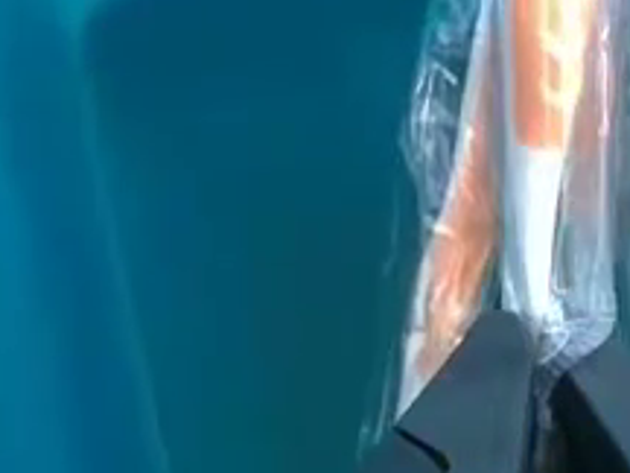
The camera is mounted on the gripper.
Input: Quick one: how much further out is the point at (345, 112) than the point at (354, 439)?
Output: 1.1 in
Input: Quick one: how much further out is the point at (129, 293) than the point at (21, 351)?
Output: 1.8 in
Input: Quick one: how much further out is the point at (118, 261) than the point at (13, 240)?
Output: 1.6 in
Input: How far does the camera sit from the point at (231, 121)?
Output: 7.2 in
